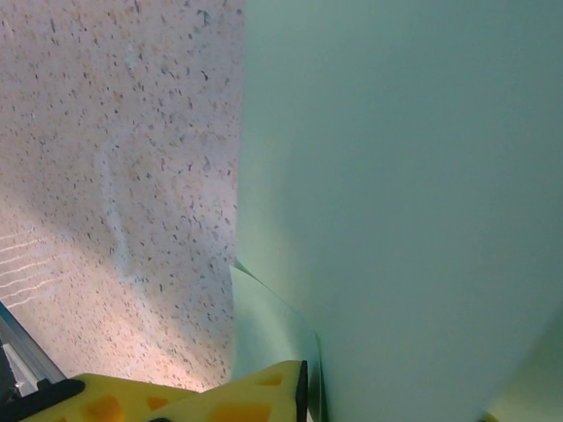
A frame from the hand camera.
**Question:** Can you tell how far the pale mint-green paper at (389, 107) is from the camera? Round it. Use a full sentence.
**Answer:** The camera's distance to the pale mint-green paper at (389, 107) comes out to 8 cm.

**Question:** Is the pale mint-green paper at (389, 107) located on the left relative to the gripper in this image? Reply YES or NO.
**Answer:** NO

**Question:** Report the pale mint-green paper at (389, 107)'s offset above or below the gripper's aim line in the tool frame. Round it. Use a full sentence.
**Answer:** In the gripper frame, the vertical correction needed to align with the pale mint-green paper at (389, 107) is 6 cm up.

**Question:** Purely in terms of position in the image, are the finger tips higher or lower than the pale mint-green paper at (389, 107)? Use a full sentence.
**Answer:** In the image, the finger tips appear lower than the pale mint-green paper at (389, 107).

